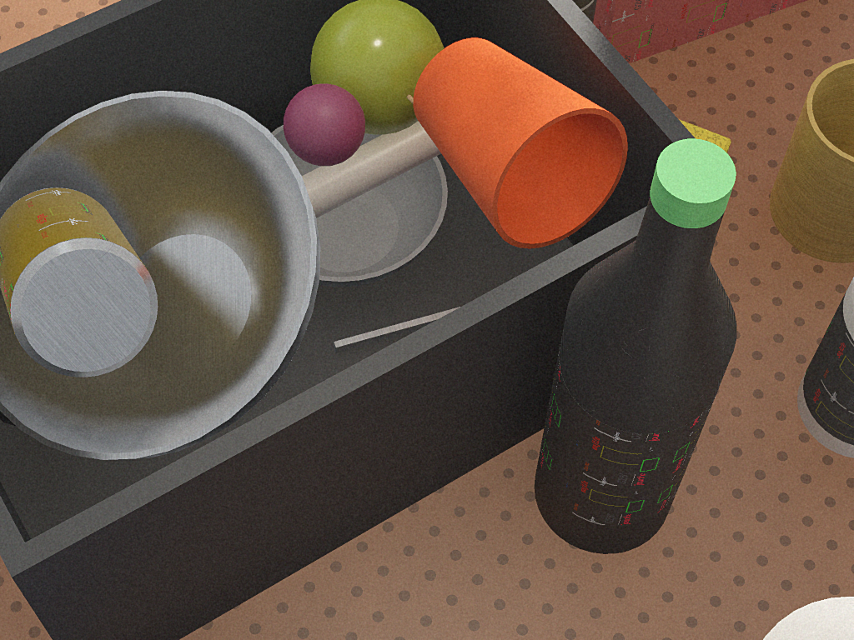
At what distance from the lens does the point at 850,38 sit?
0.986m

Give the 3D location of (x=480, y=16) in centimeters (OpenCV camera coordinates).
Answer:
(3.1, -17.6, 85.7)

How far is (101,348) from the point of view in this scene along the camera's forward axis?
67.8cm

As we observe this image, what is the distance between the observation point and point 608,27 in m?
0.934

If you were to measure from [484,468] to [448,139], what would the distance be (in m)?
0.193

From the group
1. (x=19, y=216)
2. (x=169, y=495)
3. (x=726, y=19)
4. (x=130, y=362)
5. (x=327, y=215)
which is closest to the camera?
(x=169, y=495)

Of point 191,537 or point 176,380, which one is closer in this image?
point 191,537

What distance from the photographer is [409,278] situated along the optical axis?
884 millimetres

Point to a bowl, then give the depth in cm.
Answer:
[202, 261], 78.9 cm

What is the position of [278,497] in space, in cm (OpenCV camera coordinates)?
(-7.0, 8.5, 70.4)

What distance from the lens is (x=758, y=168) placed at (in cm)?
93.2

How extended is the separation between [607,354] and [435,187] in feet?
0.885

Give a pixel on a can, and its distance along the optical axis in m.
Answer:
(73,284), 0.666 m

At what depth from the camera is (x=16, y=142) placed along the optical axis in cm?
79.2

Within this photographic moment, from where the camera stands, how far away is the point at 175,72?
820 millimetres

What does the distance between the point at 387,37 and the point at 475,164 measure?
0.324 ft

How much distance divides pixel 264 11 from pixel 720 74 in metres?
0.318

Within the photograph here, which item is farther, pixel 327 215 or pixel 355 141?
pixel 327 215

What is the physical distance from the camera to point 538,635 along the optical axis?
0.778 meters
